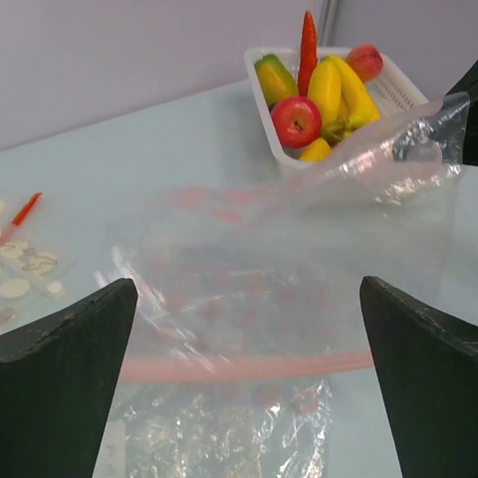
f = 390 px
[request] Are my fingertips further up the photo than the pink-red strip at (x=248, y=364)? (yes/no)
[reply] yes
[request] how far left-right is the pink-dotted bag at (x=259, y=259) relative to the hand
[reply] right: 0.7 inches
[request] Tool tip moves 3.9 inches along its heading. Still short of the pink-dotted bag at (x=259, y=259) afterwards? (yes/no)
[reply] yes
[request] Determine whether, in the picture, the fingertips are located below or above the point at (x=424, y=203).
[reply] below
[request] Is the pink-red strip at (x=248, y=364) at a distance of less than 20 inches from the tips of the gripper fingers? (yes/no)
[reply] yes
